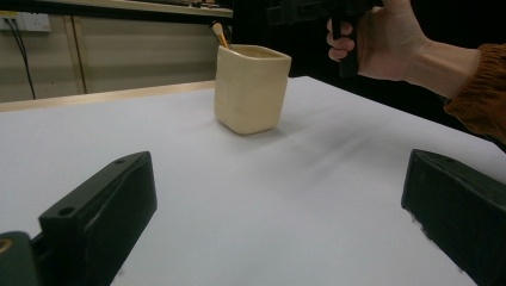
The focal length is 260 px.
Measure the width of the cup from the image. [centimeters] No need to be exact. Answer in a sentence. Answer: Width-wise, the cup comes in at 10 cm.
